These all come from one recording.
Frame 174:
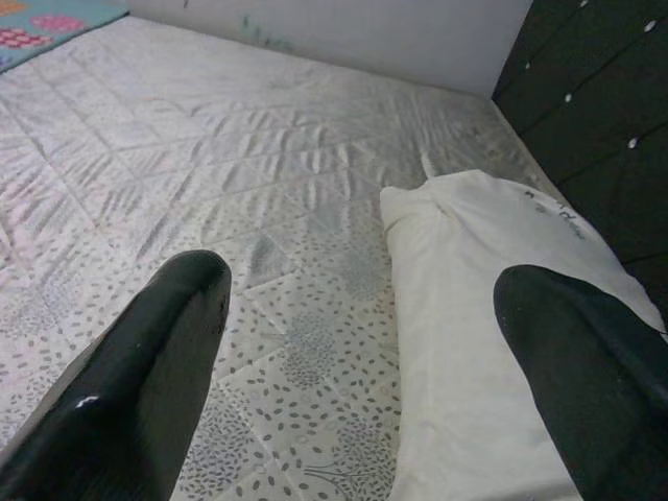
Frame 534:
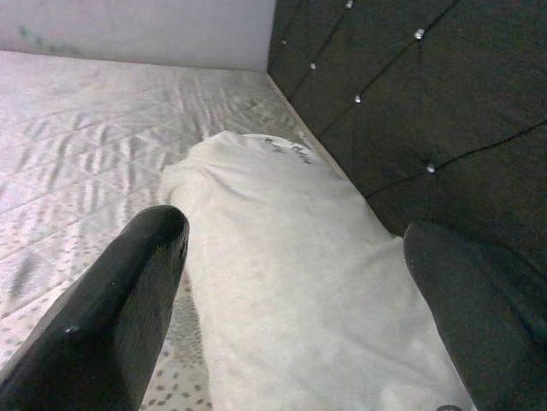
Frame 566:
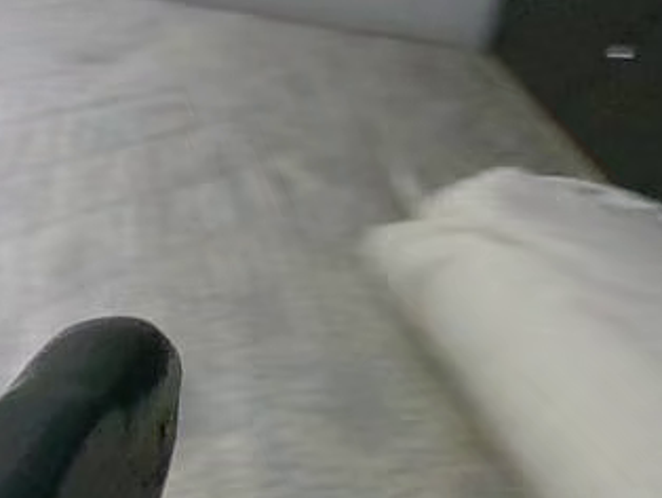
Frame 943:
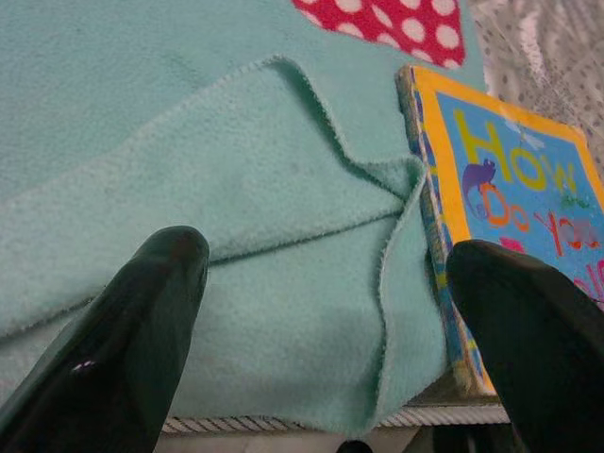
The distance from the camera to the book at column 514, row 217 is 214 mm.
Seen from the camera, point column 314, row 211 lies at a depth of 163 mm.
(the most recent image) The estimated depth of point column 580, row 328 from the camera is 61 mm.
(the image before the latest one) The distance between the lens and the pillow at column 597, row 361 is 559 mm.
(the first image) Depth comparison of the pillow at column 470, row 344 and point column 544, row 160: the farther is point column 544, row 160.
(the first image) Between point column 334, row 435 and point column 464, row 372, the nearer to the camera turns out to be point column 464, row 372.
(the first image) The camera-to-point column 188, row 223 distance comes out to 639 mm.
